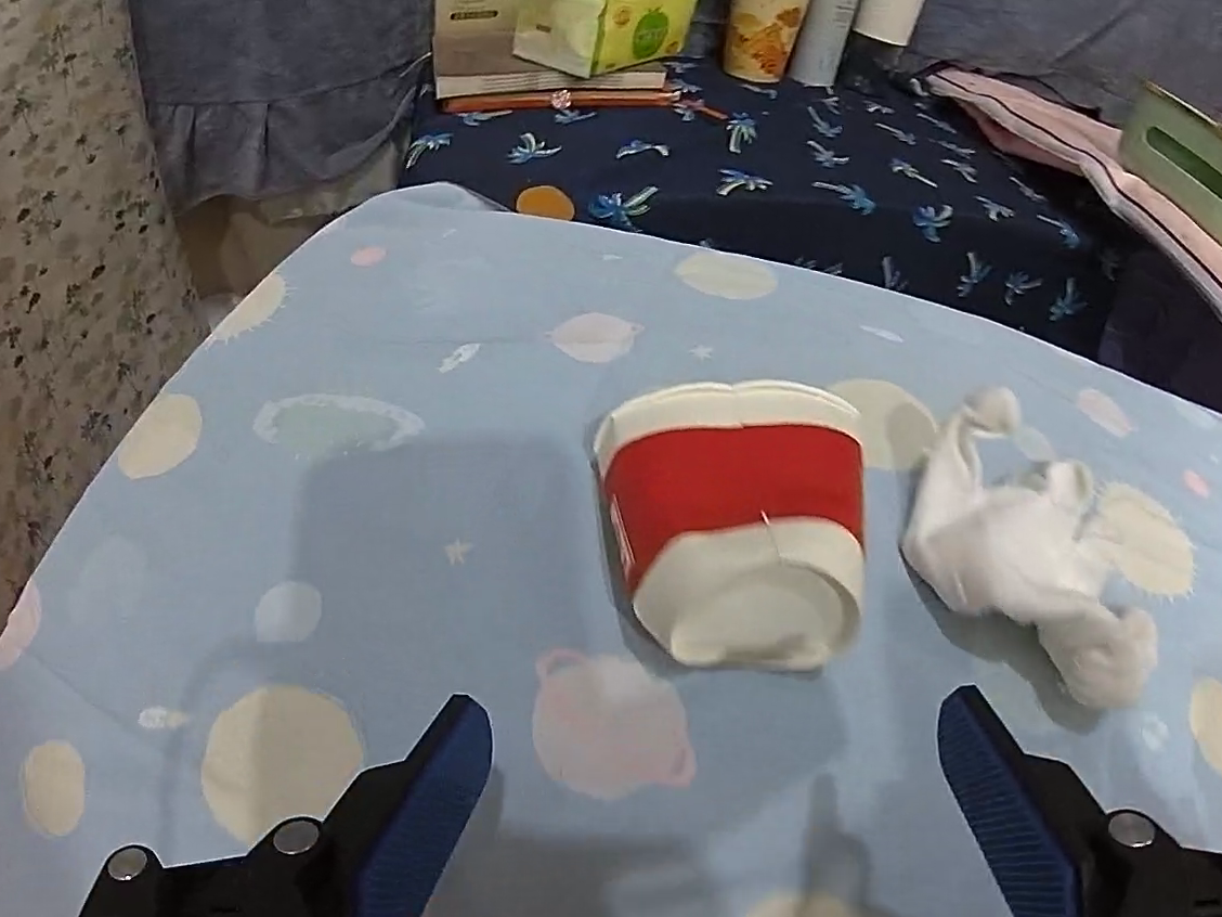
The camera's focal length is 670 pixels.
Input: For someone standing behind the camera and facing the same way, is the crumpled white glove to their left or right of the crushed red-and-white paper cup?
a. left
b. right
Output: b
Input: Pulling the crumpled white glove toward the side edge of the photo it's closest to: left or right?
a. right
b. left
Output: a
